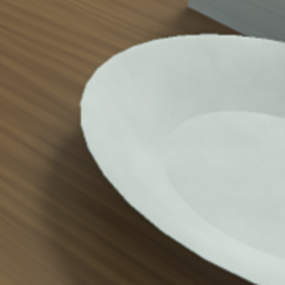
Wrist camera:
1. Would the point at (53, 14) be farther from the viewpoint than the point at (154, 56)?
Yes
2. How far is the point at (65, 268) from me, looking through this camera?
About 17.3 centimetres.
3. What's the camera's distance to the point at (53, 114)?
Looks like 24.1 centimetres.
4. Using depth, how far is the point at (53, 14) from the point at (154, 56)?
I'd say 9.0 centimetres.
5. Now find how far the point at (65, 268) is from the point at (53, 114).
Approximately 8.7 centimetres.
